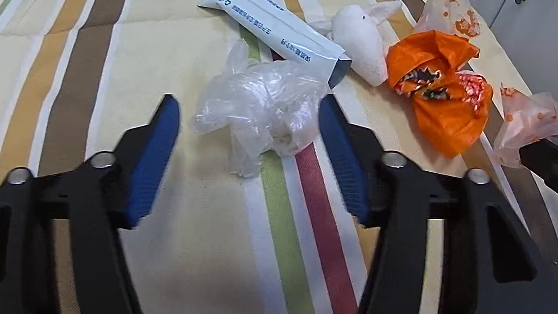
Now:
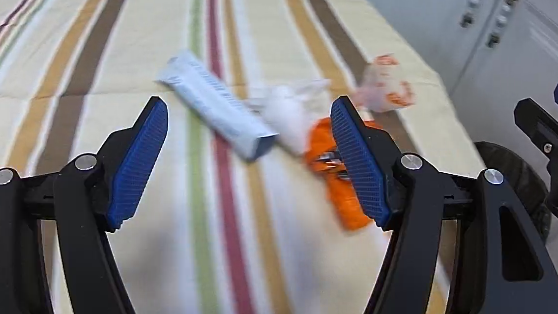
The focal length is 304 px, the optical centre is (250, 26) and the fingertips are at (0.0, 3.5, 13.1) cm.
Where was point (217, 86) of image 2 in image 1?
[276, 7]
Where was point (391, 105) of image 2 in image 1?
[458, 34]
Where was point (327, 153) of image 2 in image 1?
[412, 77]
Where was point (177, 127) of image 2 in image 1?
[227, 58]
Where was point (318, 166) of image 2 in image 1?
[405, 87]
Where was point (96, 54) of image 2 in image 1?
out of view
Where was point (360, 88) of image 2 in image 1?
[420, 20]
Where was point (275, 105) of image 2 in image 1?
[346, 26]
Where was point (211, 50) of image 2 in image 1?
out of view
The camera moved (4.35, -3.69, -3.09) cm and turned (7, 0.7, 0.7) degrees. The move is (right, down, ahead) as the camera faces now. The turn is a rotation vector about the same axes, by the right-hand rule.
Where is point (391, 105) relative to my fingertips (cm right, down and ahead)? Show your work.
In image 1: (458, 34)
Lens distortion: too large to triangulate
Depth by eye ≈ 22.9 cm
Right of the camera ≈ 11.7 cm
Down from the camera ≈ 6.6 cm
Offset = (right, down, depth) - fingertips = (11.7, 6.6, 22.9) - (0.0, 3.5, 13.1) = (11.7, 3.1, 9.8) cm
Would the fingertips close on that exact spot? no
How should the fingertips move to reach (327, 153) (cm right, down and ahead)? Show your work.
In image 1: (412, 77)
Lens distortion: too large to triangulate
Depth by eye ≈ 19.2 cm
Right of the camera ≈ 5.3 cm
Down from the camera ≈ 8.7 cm
Offset = (right, down, depth) - fingertips = (5.3, 8.7, 19.2) - (0.0, 3.5, 13.1) = (5.3, 5.2, 6.1) cm
Would the fingertips close on that exact spot? no
